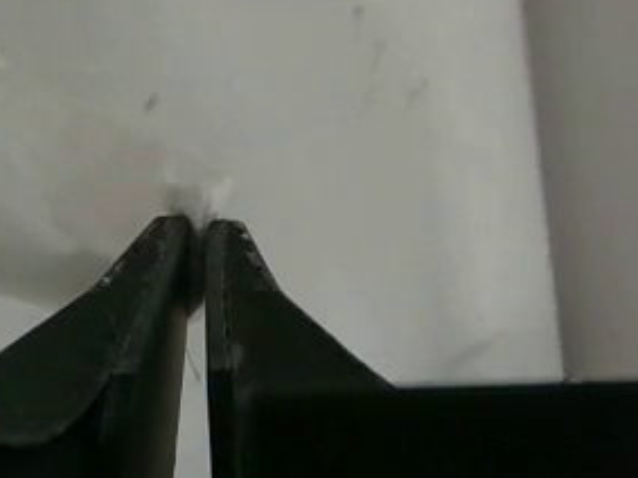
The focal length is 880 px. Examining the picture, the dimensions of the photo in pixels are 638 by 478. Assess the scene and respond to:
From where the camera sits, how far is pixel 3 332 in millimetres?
235

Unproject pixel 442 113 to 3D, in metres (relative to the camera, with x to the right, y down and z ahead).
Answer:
(0.080, -0.082, 0.581)

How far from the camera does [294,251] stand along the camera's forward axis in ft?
1.266

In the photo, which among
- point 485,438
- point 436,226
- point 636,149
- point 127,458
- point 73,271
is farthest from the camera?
point 636,149

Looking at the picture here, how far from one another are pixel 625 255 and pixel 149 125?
2.095 ft

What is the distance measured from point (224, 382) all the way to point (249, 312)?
1.9 cm

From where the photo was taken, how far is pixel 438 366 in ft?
1.783

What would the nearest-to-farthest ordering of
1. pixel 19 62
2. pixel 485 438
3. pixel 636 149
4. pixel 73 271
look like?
1. pixel 485 438
2. pixel 19 62
3. pixel 73 271
4. pixel 636 149

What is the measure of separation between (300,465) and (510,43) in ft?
2.491

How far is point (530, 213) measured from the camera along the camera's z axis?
2.535ft

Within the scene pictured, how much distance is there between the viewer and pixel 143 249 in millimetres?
126

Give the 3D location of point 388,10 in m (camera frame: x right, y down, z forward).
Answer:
(0.040, -0.133, 0.507)

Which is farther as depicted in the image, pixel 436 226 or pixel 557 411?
pixel 436 226

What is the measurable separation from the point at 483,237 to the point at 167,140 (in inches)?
14.93

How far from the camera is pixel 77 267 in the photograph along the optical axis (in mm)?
264

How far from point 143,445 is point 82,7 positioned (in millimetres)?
206

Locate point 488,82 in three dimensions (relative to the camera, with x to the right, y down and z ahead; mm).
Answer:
(129, -121, 683)

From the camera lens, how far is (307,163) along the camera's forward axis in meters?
0.404

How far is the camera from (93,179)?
0.270 metres

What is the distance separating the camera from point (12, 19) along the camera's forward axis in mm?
240

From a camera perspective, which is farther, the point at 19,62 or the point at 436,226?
the point at 436,226

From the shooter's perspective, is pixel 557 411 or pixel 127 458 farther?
pixel 127 458

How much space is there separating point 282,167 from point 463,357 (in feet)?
0.825
